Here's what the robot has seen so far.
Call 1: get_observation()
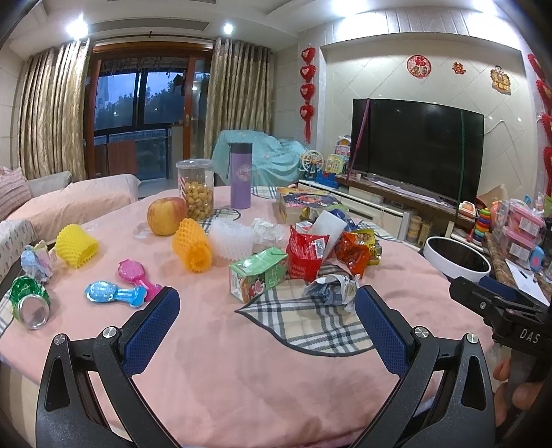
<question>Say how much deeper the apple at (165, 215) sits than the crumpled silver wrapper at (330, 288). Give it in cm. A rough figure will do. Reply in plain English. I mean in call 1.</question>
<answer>Behind the crumpled silver wrapper at (330, 288), at a greater camera distance, sits the apple at (165, 215), by 14 centimetres.</answer>
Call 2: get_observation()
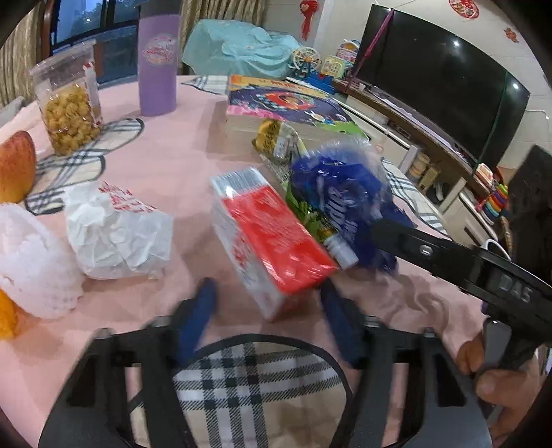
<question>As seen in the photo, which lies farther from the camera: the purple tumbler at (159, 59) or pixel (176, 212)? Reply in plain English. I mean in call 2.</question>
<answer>Between the purple tumbler at (159, 59) and pixel (176, 212), the more distant from the lens is the purple tumbler at (159, 59).</answer>
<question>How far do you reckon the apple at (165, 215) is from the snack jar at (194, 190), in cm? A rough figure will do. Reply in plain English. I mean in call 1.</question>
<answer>The 3D distance between the apple at (165, 215) and the snack jar at (194, 190) comes to 13 centimetres.</answer>
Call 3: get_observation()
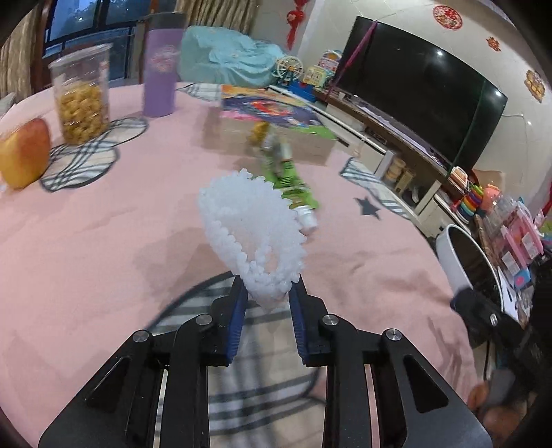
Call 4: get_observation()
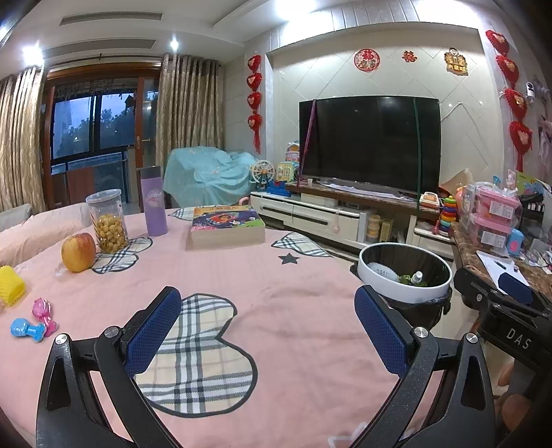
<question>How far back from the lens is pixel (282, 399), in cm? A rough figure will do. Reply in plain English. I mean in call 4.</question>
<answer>The camera's distance to pixel (282, 399) comes out to 15 centimetres.</answer>
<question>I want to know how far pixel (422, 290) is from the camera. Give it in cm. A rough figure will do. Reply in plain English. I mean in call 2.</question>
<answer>The camera sees pixel (422, 290) at a depth of 15 centimetres.</answer>
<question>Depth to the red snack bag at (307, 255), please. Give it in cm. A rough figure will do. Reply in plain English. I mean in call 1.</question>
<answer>The camera sees the red snack bag at (307, 255) at a depth of 30 centimetres.</answer>
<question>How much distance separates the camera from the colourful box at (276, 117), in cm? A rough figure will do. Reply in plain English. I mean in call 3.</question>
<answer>The camera is separated from the colourful box at (276, 117) by 28 centimetres.</answer>
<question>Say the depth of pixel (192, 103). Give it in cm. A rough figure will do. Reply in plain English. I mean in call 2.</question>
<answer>The z-distance from the camera to pixel (192, 103) is 30 centimetres.</answer>
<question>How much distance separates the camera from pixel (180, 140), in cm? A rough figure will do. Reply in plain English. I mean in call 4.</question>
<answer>Looking through the camera, pixel (180, 140) is about 240 centimetres away.</answer>
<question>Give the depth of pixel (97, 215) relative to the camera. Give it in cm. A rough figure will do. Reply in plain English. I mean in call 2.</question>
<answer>Seen from the camera, pixel (97, 215) lies at a depth of 8 centimetres.</answer>
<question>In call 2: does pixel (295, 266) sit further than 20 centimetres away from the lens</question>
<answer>No.</answer>
